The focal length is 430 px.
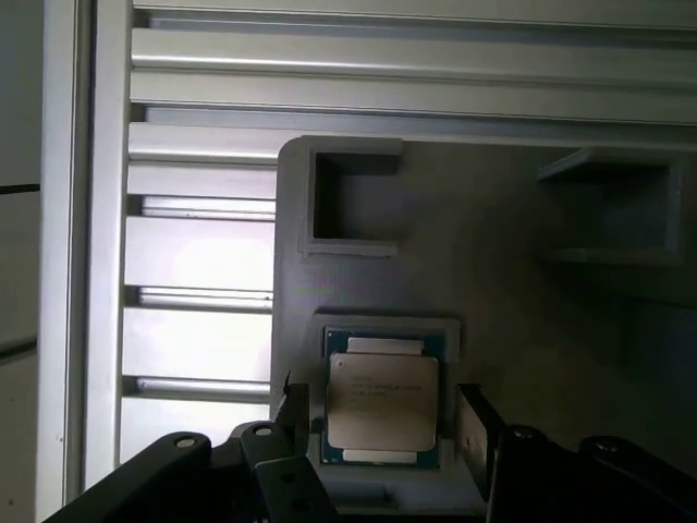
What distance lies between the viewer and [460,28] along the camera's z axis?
184 millimetres

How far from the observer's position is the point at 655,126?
0.183m

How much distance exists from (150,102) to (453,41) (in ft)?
0.434

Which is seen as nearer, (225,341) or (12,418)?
(225,341)

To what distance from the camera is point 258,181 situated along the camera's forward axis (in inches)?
7.28

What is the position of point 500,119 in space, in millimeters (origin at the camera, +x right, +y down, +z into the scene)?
(64, -63, 183)

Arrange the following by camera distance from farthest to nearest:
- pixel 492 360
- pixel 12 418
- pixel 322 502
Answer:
pixel 12 418 > pixel 492 360 > pixel 322 502

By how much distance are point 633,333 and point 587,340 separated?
0.017 meters

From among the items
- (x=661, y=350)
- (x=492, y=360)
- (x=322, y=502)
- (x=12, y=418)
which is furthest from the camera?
(x=12, y=418)

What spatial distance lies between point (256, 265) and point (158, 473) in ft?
0.364

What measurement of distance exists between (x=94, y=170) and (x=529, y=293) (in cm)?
19.3

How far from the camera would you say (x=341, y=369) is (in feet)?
0.542

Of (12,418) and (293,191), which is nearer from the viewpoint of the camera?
(293,191)

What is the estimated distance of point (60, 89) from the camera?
182 millimetres

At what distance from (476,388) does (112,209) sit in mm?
165

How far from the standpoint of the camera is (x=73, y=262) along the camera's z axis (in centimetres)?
18.6

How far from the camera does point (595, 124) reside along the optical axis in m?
0.183

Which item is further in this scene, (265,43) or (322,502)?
(265,43)

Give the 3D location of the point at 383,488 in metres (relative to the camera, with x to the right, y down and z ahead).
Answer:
(0.015, 0.094, 0.181)

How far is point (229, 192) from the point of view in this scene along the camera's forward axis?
0.185m

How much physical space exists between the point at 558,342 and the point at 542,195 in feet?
0.201

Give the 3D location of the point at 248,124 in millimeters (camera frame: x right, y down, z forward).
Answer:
(-44, -61, 185)

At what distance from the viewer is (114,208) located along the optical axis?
0.186 meters
